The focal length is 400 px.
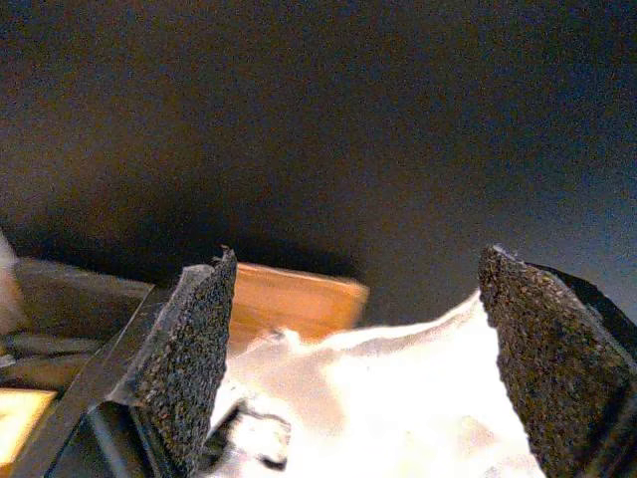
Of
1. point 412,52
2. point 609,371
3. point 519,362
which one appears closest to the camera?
point 609,371

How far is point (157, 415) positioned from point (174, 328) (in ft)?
0.04

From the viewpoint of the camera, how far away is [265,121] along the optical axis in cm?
31.8

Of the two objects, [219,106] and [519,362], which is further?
[219,106]

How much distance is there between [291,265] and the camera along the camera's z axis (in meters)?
0.43

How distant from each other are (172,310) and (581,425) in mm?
73

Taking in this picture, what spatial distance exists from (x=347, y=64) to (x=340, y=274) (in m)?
0.22

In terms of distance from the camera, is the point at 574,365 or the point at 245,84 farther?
the point at 245,84

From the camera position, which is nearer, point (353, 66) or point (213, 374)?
point (213, 374)

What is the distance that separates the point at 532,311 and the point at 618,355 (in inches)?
0.78

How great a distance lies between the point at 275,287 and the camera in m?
0.41

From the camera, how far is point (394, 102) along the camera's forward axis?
0.973 feet

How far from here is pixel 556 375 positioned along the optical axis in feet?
0.24

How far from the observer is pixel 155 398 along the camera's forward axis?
2.43 inches

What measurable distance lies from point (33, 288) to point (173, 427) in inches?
19.13

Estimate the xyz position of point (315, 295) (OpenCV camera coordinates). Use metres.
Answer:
(-0.005, 0.063, 0.413)

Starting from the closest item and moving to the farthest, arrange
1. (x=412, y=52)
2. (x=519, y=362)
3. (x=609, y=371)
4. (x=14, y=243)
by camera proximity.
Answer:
1. (x=609, y=371)
2. (x=519, y=362)
3. (x=412, y=52)
4. (x=14, y=243)

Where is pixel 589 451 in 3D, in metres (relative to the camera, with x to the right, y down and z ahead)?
(0.045, 0.036, 0.067)

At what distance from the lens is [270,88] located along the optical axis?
0.30 metres

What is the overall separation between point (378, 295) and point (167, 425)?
1.257 feet

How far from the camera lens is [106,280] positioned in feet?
1.46

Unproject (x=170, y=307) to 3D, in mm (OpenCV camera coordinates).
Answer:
(-27, 13, 74)

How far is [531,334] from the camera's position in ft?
0.27
